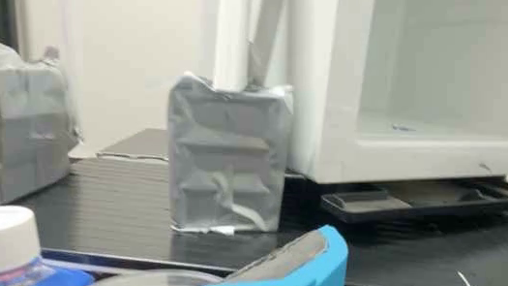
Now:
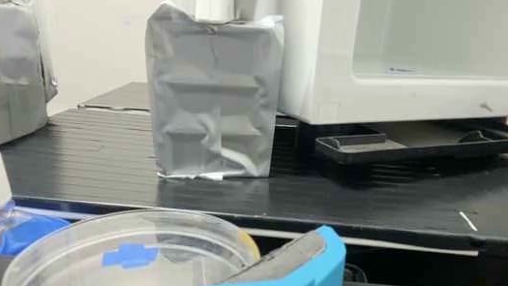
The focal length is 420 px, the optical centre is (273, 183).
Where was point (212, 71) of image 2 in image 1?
[226, 134]
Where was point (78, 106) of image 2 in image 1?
[97, 154]
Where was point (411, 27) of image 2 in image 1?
[414, 85]
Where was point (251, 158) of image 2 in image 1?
[260, 214]
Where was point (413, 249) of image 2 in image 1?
out of view
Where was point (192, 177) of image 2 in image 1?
[204, 232]
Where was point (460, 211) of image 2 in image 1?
[459, 273]
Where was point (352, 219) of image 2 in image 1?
[355, 278]
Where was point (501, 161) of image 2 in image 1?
[501, 219]
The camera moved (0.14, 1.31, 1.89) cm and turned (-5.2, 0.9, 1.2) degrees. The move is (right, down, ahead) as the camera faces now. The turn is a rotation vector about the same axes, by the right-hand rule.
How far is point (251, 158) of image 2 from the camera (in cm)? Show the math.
Match in image 1: (260, 214)
Lens distortion: small
Without the rotation = (260, 214) rotated by (5.2, -0.9, -1.2) degrees = (254, 176)
Disparity in y = 176 - 158 = 18 px
Pixels from centre = 176 - 183 = -7 px
Depth = (focal length * move down - pixels from centre * move ahead) / disparity = (420 * 1.31 - (-7) * 1.89) / 18 = (550.2 - (-13.23)) / 18 = 563.43 / 18 = 31.3 cm
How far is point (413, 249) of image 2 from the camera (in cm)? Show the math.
Match in image 1: out of view, so can't triangulate
Depth by eye: about 25.5 cm
